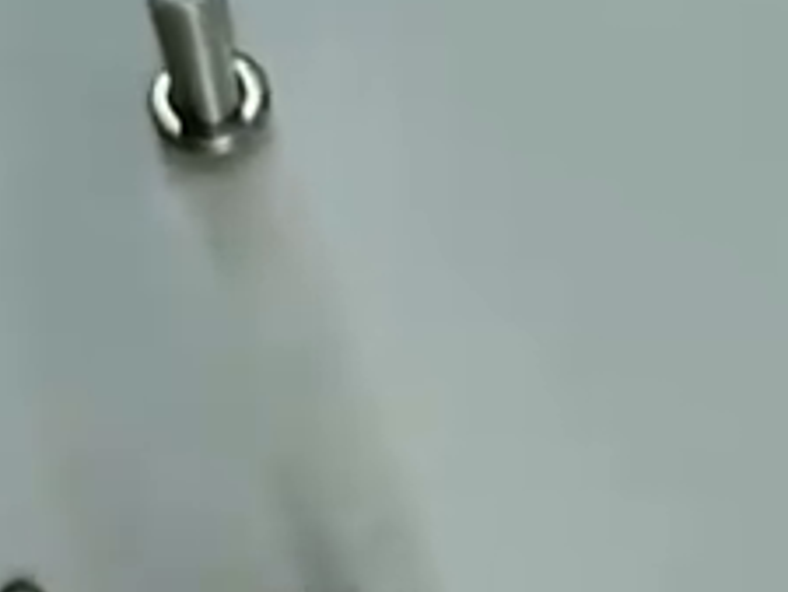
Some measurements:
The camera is 0.195 meters above the table.
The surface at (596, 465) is 0.000 meters above the table.
